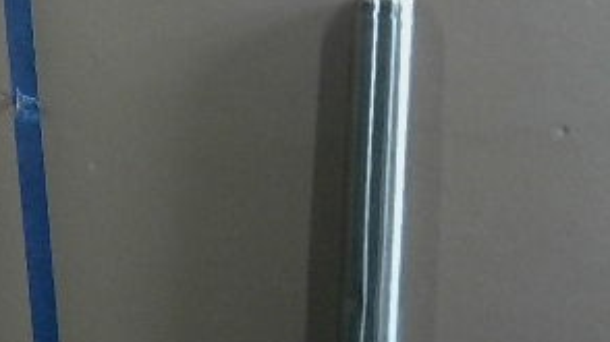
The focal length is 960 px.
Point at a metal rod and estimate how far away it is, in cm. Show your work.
Position in the image: (384, 15)
Endpoints: (350, 214), (403, 216)
Size in pixels = √((403 − 350)² + (216 − 214)²) = 53 px
Actual size ≈ 2.1 cm
Distance = focal length × actual size ÷ size in pixels = 960 × 2.1 ÷ 53 = 38.0 cm
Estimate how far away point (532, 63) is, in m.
0.375
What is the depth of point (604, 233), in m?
0.382
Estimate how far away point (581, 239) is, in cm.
38.1
